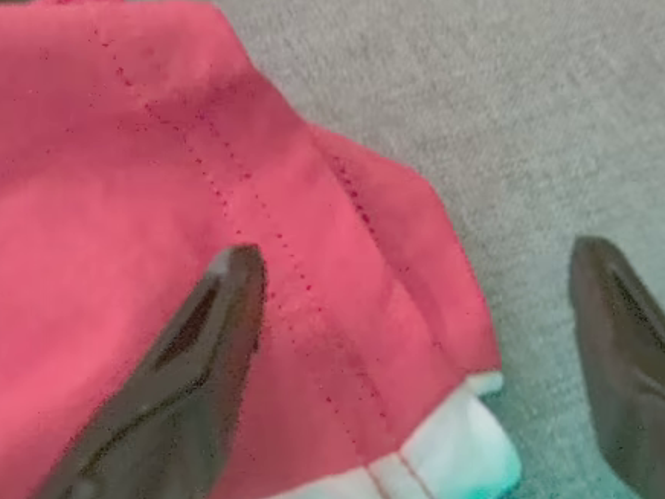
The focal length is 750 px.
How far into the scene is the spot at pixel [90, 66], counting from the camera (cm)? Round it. Its depth is about 12 cm.
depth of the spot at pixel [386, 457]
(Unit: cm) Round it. It's 10 cm away.
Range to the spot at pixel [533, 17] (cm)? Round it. 16 cm or so.
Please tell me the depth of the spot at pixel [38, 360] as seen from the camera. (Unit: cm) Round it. That's 11 cm.
